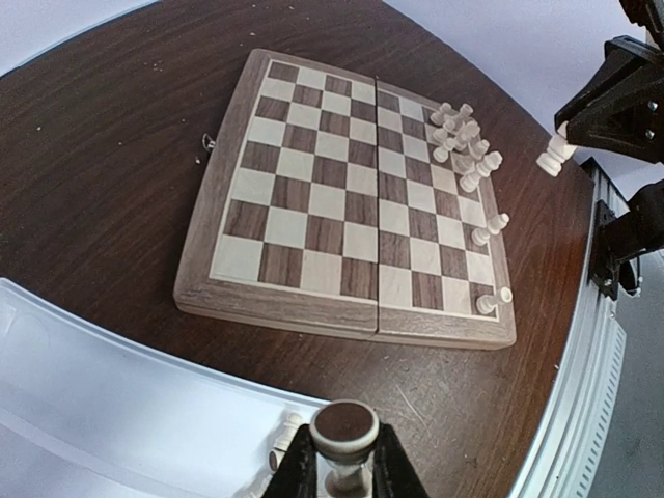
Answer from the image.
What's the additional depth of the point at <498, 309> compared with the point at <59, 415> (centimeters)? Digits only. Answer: 12.7
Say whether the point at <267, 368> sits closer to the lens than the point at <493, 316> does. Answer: yes
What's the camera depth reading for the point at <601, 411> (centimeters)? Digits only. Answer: 32.1
